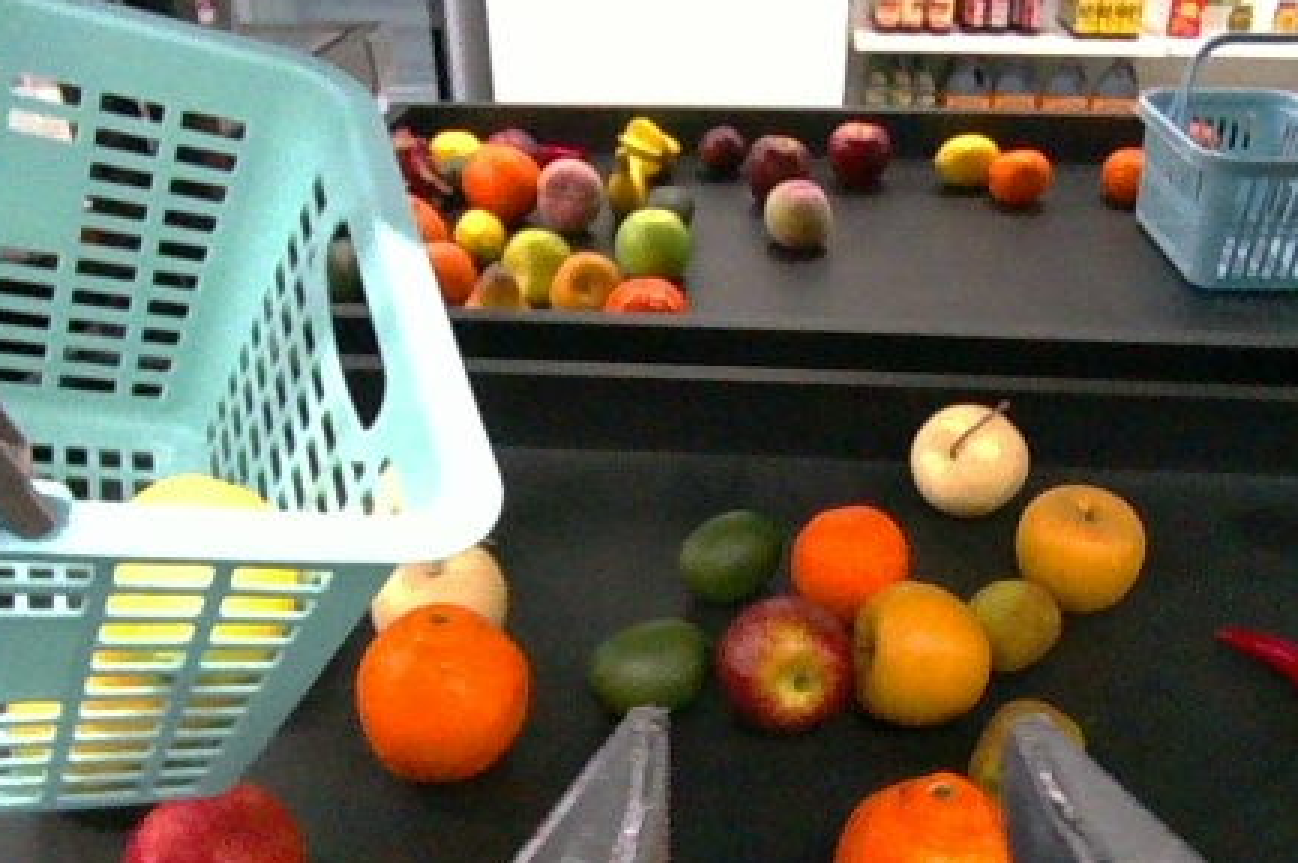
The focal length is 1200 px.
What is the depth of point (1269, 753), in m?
0.69
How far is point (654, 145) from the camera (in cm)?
157.7
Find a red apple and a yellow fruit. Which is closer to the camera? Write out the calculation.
Red apple: at (783, 654), depth ≈ 67.8 cm
Yellow fruit: at (963, 160), depth ≈ 151.8 cm
Depths: 67.8 < 151.8
Closer: red apple
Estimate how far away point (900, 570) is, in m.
0.77
